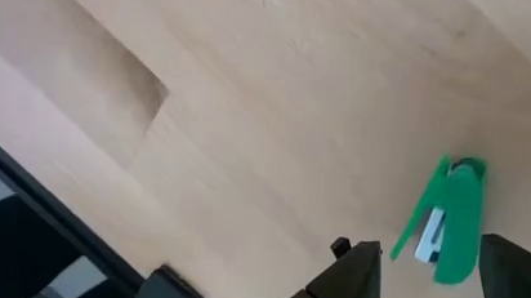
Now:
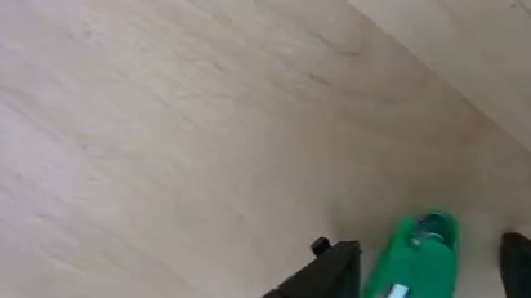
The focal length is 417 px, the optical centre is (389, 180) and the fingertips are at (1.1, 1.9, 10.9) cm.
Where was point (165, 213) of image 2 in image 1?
[288, 144]
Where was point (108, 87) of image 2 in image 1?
[269, 44]
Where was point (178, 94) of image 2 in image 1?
[319, 54]
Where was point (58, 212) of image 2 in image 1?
[208, 137]
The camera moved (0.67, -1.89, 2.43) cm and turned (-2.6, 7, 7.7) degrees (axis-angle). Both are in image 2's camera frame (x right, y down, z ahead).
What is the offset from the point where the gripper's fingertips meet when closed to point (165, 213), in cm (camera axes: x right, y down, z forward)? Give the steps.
Match in image 1: (288, 144)
Lens distortion: small
With the camera's turn undone = (288, 144) rotated by (2.6, -7, -7.7) degrees = (226, 141)
Parallax in y = 141 − 213 = -72 px
Pixels from centre = 141 − 180 = -39 px
Depth = (focal length × move down − pixels from centre × move ahead) / parallax = (417 × (-1.89) − (-39) × 2.43) / (-72) = (-788.13 − (-94.77)) / (-72) = -693.36 / (-72) = 9.6 cm
Right of the camera = (x − centre x) × depth / focal length = (165 − 389) × 9.6 / 417 = -5.2 cm
Down from the camera = (y − centre y) × depth / focal length = (213 − 180) × 9.6 / 417 = 0.8 cm
Offset = (right, down, depth) − fingertips = (-5.2, 0.8, 9.6) − (1.1, 1.9, 10.9) = (-6.3, -1.1, -1.3) cm
Between the fingers? no
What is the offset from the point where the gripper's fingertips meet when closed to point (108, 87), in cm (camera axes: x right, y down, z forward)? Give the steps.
Match in image 1: (269, 44)
Lens distortion: small
With the camera's turn undone = (269, 44) rotated by (2.6, -7, -7.7) degrees = (189, 38)
Parallax in x = 189 − 108 = 81 px
Pixels from centre = 189 − 389 = -200 px
Depth = (focal length × move right − pixels from centre × move ahead) / parallax = (417 × 0.67 − (-200) × 2.43) / 81 = (279.39 − (-486)) / 81 = 765.39 / 81 = 9.4 cm
Right of the camera = (x − centre x) × depth / focal length = (108 − 389) × 9.4 / 417 = -6.3 cm
Down from the camera = (y − centre y) × depth / focal length = (87 − 180) × 9.4 / 417 = -2.1 cm
Offset = (right, down, depth) − fingertips = (-6.3, -2.1, 9.4) − (1.1, 1.9, 10.9) = (-7.4, -4.0, -1.5) cm
Between the fingers? no
